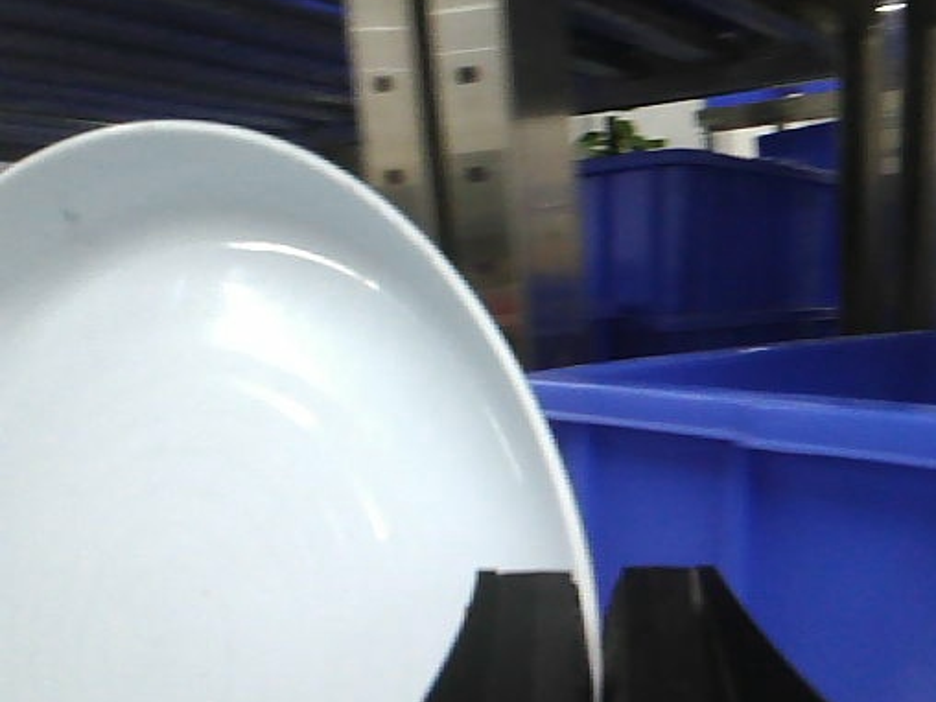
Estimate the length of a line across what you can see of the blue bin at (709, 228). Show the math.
Physical size: about 18.1 cm
Endpoints: (707, 152), (712, 312)
Apparent size = sqrt((712 - 707)^2 + (312 - 152)^2) = 160 px
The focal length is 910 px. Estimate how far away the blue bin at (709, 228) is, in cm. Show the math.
Distance = focal length * physical size / apparent size = 910 * 18.1 / 160 = 102.9 cm
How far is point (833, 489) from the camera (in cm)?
27.8
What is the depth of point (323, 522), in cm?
16.4
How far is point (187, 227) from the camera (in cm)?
17.9
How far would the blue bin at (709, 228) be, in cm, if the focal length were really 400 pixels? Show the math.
Distance = focal length * physical size / apparent size = 400 * 18.1 / 160 = 45.3 cm
